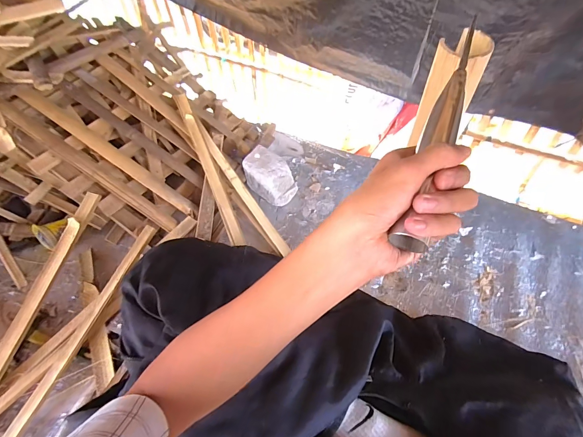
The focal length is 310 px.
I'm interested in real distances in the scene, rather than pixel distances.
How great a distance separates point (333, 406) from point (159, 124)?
781 millimetres

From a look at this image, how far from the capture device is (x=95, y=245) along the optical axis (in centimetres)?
75.1

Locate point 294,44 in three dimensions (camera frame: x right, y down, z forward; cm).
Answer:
(1.5, -76.0, 135.8)

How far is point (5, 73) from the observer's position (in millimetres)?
675

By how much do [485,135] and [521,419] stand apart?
1.239 metres

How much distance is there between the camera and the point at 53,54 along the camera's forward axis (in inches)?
31.82

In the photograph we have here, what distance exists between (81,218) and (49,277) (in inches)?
5.19

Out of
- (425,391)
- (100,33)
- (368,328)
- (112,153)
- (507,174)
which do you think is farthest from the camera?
(507,174)

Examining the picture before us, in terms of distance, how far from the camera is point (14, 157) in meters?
0.691

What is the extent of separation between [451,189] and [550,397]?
1.473ft

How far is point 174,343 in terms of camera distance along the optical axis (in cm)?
32.8

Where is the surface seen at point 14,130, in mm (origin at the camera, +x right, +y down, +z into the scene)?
(-577, -183, 657)

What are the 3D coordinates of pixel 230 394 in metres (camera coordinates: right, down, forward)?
(-0.062, 0.181, 0.325)

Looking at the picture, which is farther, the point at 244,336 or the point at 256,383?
the point at 256,383

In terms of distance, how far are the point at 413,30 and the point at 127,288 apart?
1.109m

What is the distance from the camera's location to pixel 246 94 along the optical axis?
1.964 metres

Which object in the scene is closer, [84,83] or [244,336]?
[244,336]

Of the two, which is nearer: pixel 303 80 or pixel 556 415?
pixel 556 415

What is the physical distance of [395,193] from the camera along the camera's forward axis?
231 millimetres

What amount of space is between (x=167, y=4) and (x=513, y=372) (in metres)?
2.267

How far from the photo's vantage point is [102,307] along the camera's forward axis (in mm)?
624

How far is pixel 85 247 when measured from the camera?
738 mm

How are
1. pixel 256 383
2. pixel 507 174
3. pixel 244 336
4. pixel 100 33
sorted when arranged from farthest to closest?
pixel 507 174 > pixel 100 33 > pixel 256 383 > pixel 244 336
